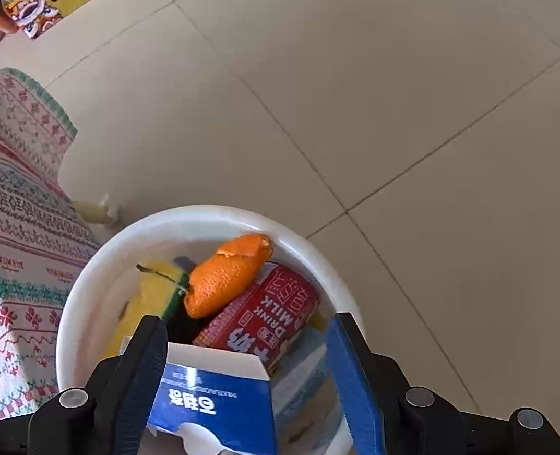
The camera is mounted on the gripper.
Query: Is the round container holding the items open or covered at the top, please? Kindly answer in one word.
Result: Open
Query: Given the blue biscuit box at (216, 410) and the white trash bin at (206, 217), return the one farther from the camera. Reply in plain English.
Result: I'd go with the white trash bin.
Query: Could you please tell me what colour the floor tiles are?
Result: The floor tiles are beige.
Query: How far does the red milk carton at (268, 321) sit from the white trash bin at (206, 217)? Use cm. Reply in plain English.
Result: 7.1 centimetres
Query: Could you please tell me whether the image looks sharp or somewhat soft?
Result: The image looks somewhat soft, with fine details slightly blurred.
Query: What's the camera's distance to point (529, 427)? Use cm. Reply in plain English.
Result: The depth is 5.5 centimetres.
